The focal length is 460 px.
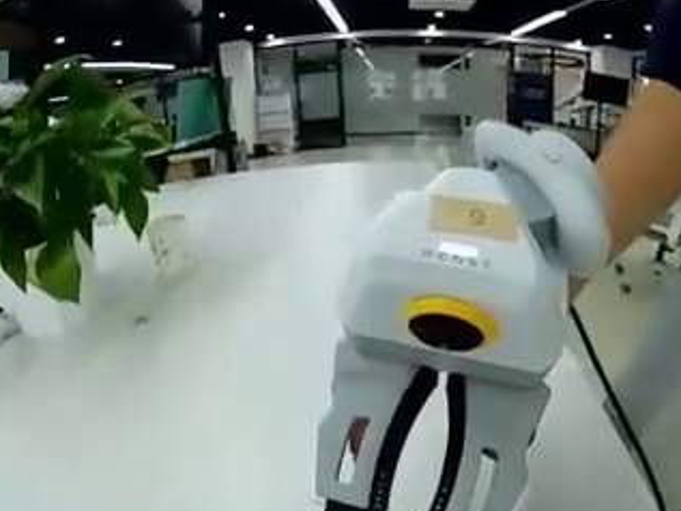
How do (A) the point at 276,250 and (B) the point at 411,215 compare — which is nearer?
(B) the point at 411,215

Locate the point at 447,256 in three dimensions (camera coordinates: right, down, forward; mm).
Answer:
(29, 0, 120)

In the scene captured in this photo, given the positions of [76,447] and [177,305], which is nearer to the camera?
[76,447]

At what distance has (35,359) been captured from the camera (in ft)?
1.502

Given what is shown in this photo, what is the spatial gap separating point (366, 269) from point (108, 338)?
0.471 metres

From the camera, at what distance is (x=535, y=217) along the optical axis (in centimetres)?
13.1

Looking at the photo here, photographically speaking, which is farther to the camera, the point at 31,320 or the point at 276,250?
the point at 276,250

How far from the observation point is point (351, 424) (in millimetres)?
164

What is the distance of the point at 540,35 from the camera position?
561.4cm

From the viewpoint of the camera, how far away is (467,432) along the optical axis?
0.499ft

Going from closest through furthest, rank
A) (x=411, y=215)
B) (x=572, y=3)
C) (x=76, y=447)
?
(x=411, y=215)
(x=76, y=447)
(x=572, y=3)

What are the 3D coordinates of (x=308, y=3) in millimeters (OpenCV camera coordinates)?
(-441, -3294, 5188)

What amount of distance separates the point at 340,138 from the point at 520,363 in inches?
253.78

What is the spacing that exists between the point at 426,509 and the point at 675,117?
0.984ft

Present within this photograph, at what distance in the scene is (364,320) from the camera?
5.67 inches

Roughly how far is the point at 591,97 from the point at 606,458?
498.3 cm

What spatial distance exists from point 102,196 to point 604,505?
0.563 m

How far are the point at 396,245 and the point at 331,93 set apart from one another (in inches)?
256.82

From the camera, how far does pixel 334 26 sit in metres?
5.932

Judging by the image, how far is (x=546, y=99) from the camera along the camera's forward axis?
5.795 metres

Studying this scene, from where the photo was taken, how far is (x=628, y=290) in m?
2.182

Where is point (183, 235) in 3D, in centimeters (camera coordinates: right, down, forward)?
(-24.1, -3.9, 67.5)

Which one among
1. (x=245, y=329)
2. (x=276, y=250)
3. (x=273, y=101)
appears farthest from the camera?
(x=273, y=101)
